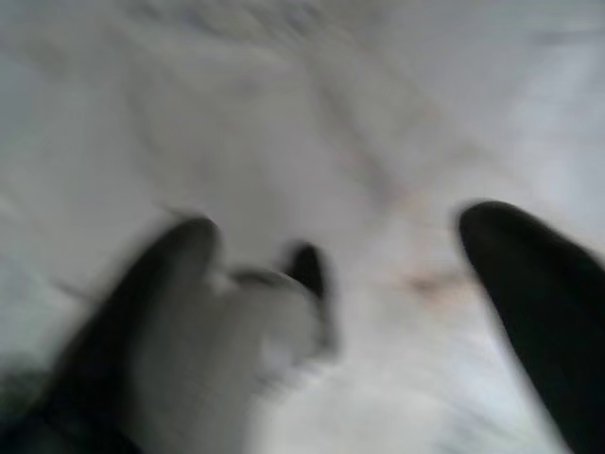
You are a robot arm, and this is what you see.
Compare the depth of the surface at (44, 439) and the surface at (63, 49); which is closer to the camera? Answer in a sentence.
Answer:
The surface at (44, 439) sits closer.
Compare the depth of the surface at (191, 402) and the surface at (346, 321); which is closer to the camera? Answer in a sentence.
Answer:
The surface at (191, 402) sits closer.
Compare the depth of the surface at (95, 364) and the surface at (21, 142); which is closer to the camera? Answer in a sentence.
Answer:
The surface at (95, 364) sits closer.
Looking at this photo, what's the depth of the surface at (526, 291), in inches? Answer in a sentence.
Answer:
That's 3.0 inches.
Kindly provide the distance between the surface at (21, 142) and the surface at (346, 321). Answer in inches. Tell me briefly.
Answer:
Approximately 32.1 inches.
I'm wondering how far the surface at (95, 364) is from the surface at (63, 49). Answer in inches. Tell me briefly.
Answer:
Straight line: 39.9 inches.
